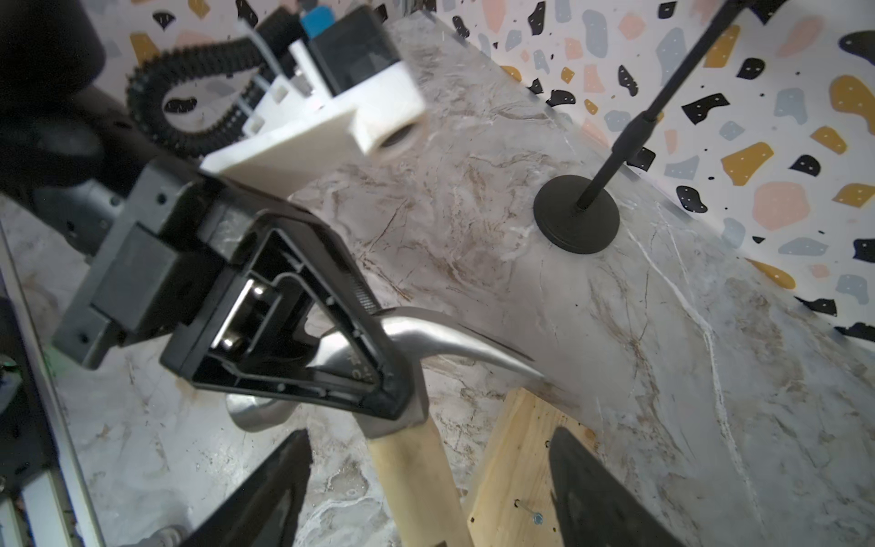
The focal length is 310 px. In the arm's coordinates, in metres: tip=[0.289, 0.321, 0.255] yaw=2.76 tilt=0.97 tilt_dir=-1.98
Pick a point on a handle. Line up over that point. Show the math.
Handle: at (408, 454)
Going straight down, the gripper lands at: (428, 448)
Offset right in the picture ≈ -0.009 m
Offset up in the picture ≈ -0.002 m
Picture right, in the arm's axes = (cos(yaw), sin(yaw)) = (cos(2.76), sin(2.76)) = (-0.928, 0.372)
Picture up, in the arm's axes = (-sin(yaw), cos(yaw)) = (-0.372, -0.928)
Move = offset right × picture right + offset up × picture up = -0.009 × (-0.928, 0.372) + (-0.002) × (-0.372, -0.928) = (0.009, -0.001) m
Target = tip + move = (0.289, 0.321) + (0.009, -0.001) = (0.298, 0.320) m
Distance to move = √(0.009² + (-0.001)²) = 0.009 m
Lined up to begin with (within 0.02 m)? 0.009 < 0.02, so yes
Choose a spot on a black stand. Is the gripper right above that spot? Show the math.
Black stand: at (575, 209)
Going straight down, the gripper lands at: (428, 448)
Offset right in the picture ≈ 0.201 m
Offset up in the picture ≈ 0.268 m
Picture right, in the arm's axes = (cos(yaw), sin(yaw)) = (cos(2.76), sin(2.76)) = (-0.928, 0.372)
Picture up, in the arm's axes = (-sin(yaw), cos(yaw)) = (-0.372, -0.928)
Move = offset right × picture right + offset up × picture up = 0.201 × (-0.928, 0.372) + 0.268 × (-0.372, -0.928) = (-0.286, -0.174) m
Target = tip + move = (0.289, 0.321) + (-0.286, -0.174) = (0.003, 0.147) m
Distance to move = √((-0.286)² + (-0.174)²) = 0.335 m
Lined up (within 0.02 m)? 0.335 ≥ 0.02, so no
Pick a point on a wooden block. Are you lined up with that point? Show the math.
Wooden block: at (512, 475)
Going straight down, the gripper lands at: (428, 448)
Offset right in the picture ≈ 0.079 m
Offset up in the picture ≈ -0.017 m
Picture right, in the arm's axes = (cos(yaw), sin(yaw)) = (cos(2.76), sin(2.76)) = (-0.928, 0.372)
Picture up, in the arm's axes = (-sin(yaw), cos(yaw)) = (-0.372, -0.928)
Move = offset right × picture right + offset up × picture up = 0.079 × (-0.928, 0.372) + (-0.017) × (-0.372, -0.928) = (-0.067, 0.045) m
Target = tip + move = (0.289, 0.321) + (-0.067, 0.045) = (0.222, 0.366) m
Distance to move = √((-0.067)² + 0.045²) = 0.081 m
Lined up (within 0.02 m)? 0.081 ≥ 0.02, so no
